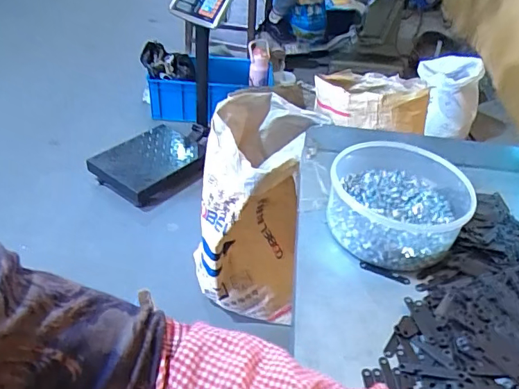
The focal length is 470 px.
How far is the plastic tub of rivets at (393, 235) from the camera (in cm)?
52.0
